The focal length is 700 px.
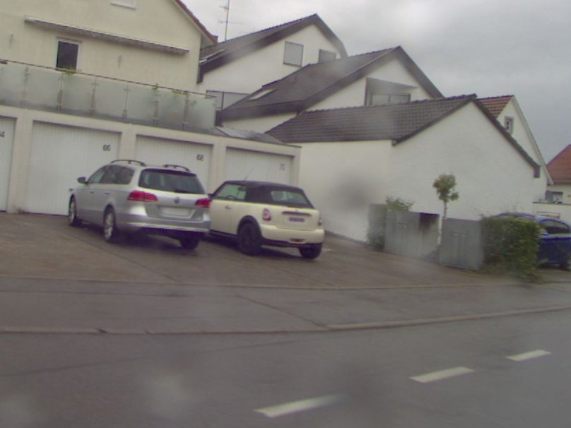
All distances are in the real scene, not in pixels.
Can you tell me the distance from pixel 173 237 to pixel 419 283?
14.7 feet

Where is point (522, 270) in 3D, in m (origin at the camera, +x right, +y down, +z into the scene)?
(5.03, 1.13, 16.16)

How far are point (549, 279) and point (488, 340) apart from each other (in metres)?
10.5

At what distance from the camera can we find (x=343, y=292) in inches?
405

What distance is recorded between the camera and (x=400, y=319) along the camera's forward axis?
893cm

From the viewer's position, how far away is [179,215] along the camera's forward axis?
1217 cm

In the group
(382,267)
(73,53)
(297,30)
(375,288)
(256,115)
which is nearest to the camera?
(375,288)

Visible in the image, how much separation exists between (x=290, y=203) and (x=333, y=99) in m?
17.5

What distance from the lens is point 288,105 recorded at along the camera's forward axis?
3037cm

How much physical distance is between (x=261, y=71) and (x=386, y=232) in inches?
747

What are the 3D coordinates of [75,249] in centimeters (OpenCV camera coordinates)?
(-339, 57, 1102)

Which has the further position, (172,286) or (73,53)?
(73,53)

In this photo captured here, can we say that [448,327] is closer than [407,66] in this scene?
Yes

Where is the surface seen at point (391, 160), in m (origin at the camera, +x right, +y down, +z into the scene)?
(2.93, -1.49, 20.50)

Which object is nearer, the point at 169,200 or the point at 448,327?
the point at 448,327

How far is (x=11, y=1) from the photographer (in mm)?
20987

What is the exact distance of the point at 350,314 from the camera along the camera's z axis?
340 inches

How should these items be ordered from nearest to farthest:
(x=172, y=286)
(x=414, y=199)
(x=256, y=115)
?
(x=172, y=286)
(x=414, y=199)
(x=256, y=115)

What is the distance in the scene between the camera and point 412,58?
3291cm

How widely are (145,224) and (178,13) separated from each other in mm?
14587

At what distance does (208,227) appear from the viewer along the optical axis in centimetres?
1247

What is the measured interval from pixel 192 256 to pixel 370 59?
2233cm

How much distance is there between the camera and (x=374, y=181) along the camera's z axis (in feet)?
68.7
